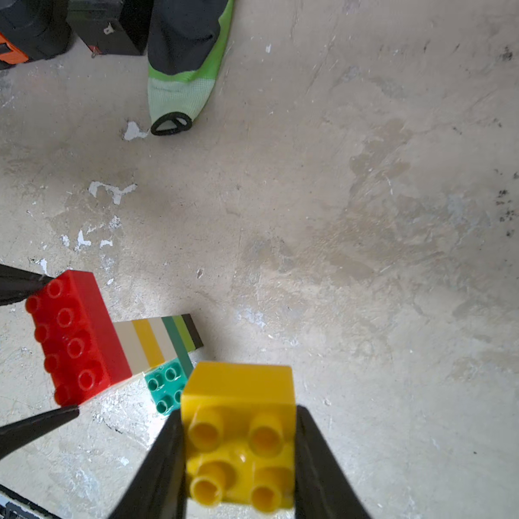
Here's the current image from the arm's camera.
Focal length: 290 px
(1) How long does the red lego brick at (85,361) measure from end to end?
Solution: Roughly 61 millimeters
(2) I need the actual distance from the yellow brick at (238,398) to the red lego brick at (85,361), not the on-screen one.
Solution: Roughly 107 millimeters
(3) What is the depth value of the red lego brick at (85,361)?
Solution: Roughly 151 millimeters
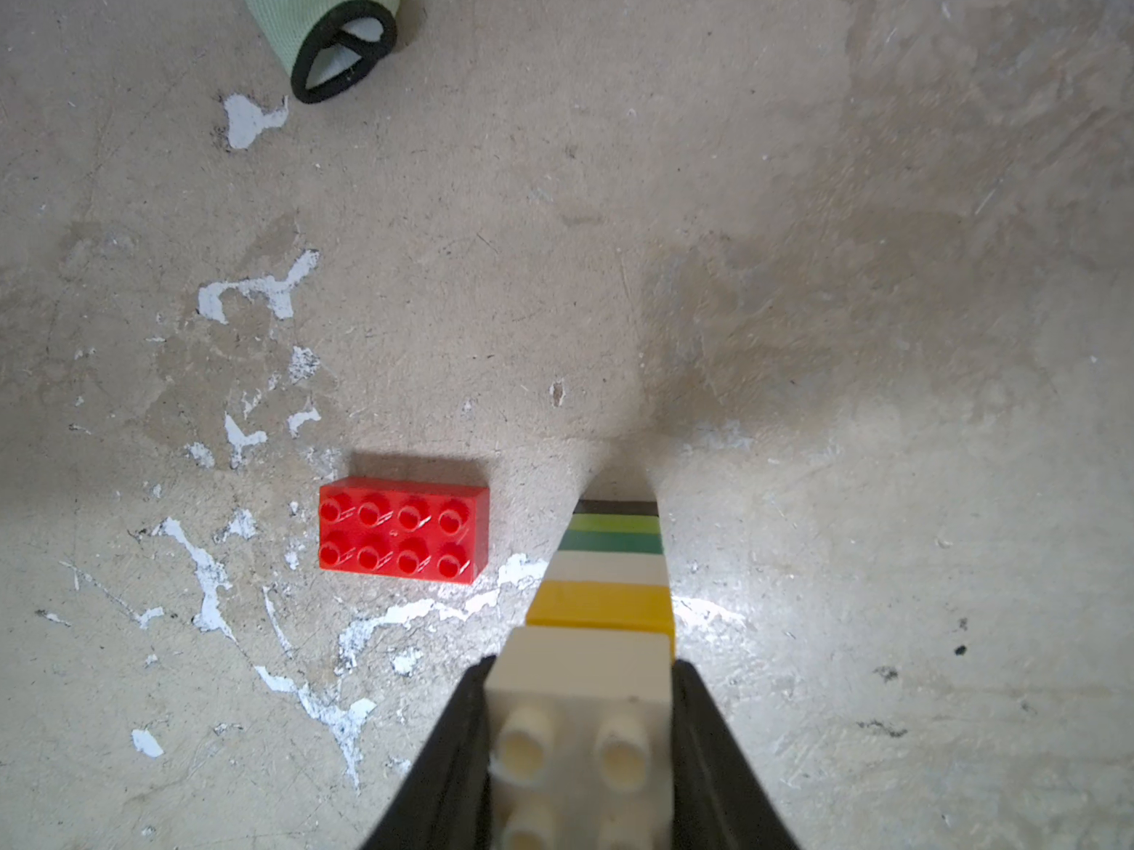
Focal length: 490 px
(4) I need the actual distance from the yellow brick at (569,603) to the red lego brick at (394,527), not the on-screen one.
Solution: Roughly 99 millimeters
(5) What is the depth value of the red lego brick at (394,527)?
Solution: Roughly 191 millimeters
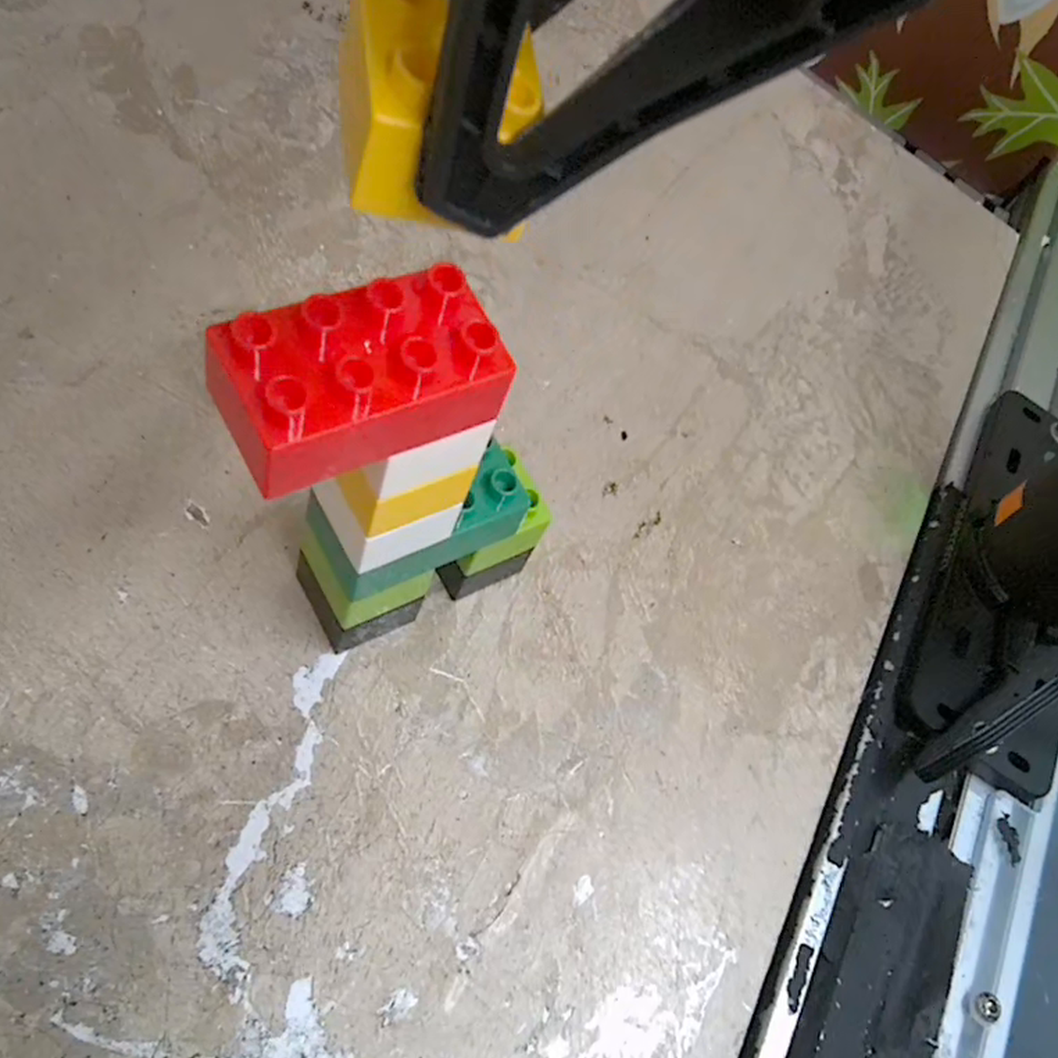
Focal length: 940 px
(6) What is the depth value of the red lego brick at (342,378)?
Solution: Roughly 202 millimeters
